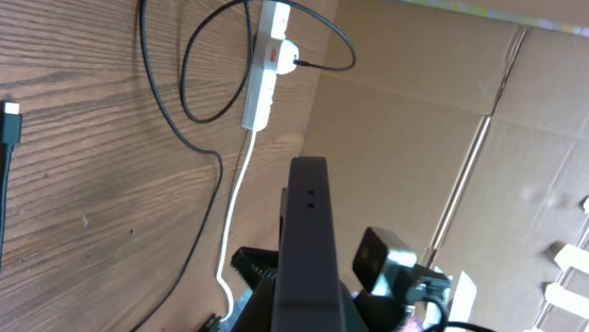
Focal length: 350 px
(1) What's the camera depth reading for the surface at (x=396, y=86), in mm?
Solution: The depth is 908mm.
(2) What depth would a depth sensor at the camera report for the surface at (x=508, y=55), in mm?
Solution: Close to 816mm.
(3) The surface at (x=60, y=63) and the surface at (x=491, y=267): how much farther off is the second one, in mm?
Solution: The surface at (x=491, y=267) is 669mm farther back.
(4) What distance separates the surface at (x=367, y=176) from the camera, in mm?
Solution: It's 977mm away.
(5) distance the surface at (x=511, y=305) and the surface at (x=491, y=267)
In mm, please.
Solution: Around 120mm, point to point.
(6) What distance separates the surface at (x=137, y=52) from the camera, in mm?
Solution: It's roughly 320mm from the lens.
